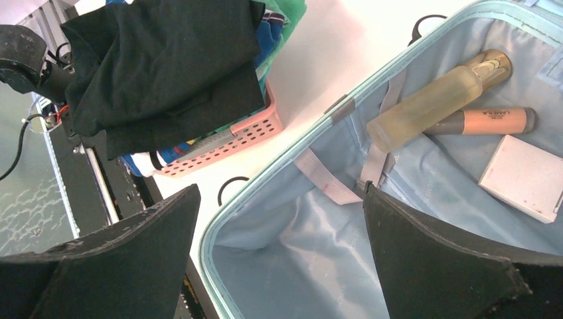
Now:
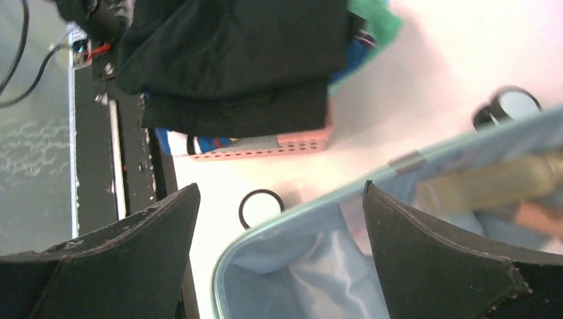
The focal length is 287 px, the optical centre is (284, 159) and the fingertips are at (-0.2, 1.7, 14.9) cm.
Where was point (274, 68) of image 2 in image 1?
[200, 69]
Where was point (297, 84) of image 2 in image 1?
[228, 76]
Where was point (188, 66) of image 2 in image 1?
[128, 93]
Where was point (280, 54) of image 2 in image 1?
[201, 55]
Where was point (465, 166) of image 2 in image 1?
[400, 95]
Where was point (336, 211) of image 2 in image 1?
[296, 171]
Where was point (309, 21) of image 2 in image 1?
[219, 20]
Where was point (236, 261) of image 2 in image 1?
[221, 242]
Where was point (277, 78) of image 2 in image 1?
[205, 76]
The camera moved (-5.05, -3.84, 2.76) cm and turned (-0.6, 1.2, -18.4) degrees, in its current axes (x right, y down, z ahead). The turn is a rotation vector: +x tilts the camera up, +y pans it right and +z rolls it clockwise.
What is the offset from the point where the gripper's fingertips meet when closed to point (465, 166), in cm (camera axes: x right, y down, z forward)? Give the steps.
In image 1: (400, 95)
Lens distortion: small
Without the rotation = (400, 95) rotated by (0.6, -1.2, 18.4) degrees = (408, 131)
Parallax in x = 408 - 465 = -57 px
Pixels from centre = 408 - 284 = 124 px
Depth = (focal length * move right - pixels from centre * move ahead) / parallax = (287 * (-5.05) - 124 * 2.76) / (-57) = (-1449.35 - 342.24) / (-57) = -1791.59 / (-57) = 31.4 cm
Right of the camera ~ 20.0 cm
Down from the camera ~ 0.8 cm
From the fingertips = (right, down, depth) - fingertips = (20.0, 0.8, 31.4) - (-0.2, 1.7, 14.9) = (20.2, -0.9, 16.5) cm
Between the fingers? no
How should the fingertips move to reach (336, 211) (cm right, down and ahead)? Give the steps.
In image 1: (296, 171)
Lens distortion: small
Without the rotation = (296, 171) rotated by (0.6, -1.2, 18.4) degrees = (286, 170)
Parallax in x = 286 - 336 = -50 px
Pixels from centre = 286 - 284 = 2 px
Depth = (focal length * move right - pixels from centre * move ahead) / parallax = (287 * (-5.05) - 2 * 2.76) / (-50) = (-1449.35 - 5.52) / (-50) = -1454.87 / (-50) = 29.1 cm
Right of the camera = (x - centre x) * depth / focal length = (336 - 284) * 29.1 / 287 = 5.3 cm
Down from the camera = (y - centre y) * depth / focal length = (211 - 159) * 29.1 / 287 = 5.3 cm
From the fingertips = (right, down, depth) - fingertips = (5.3, 5.3, 29.1) - (-0.2, 1.7, 14.9) = (5.5, 3.6, 14.2) cm
Between the fingers? no
